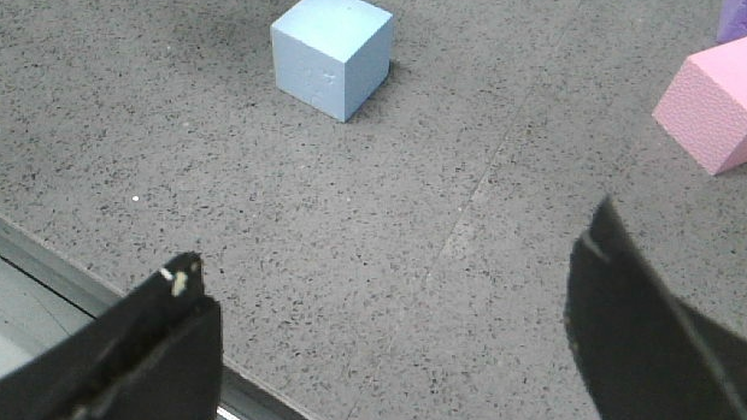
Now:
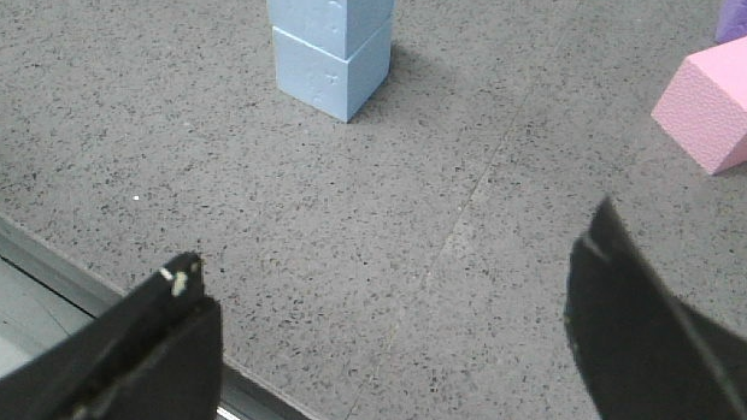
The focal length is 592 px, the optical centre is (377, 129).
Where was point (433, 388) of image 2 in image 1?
[433, 389]
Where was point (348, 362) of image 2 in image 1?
[348, 364]
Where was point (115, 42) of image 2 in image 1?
[114, 42]
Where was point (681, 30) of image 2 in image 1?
[682, 30]
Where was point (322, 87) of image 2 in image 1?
[320, 86]
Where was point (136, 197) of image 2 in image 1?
[136, 198]
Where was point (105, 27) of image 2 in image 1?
[104, 27]
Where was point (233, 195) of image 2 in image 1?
[232, 196]
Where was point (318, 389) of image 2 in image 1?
[318, 390]
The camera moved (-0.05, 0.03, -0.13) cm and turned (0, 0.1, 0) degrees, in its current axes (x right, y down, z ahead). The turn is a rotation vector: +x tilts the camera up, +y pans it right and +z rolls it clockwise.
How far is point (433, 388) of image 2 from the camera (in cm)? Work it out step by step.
In image 1: (433, 389)
Lens distortion: small
Without the rotation = (433, 389) rotated by (0, -0.1, 0) degrees = (432, 389)
Shift in x = 432 - 433 = -1 px, too small to triangulate
Depth by eye ≈ 30.5 cm
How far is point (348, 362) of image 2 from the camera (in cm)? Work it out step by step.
In image 1: (348, 364)
Lens distortion: small
Without the rotation = (348, 364) rotated by (0, -0.1, 0) degrees = (347, 364)
Shift in y = 364 - 362 = 2 px, too small to triangulate
Depth by eye ≈ 31.0 cm
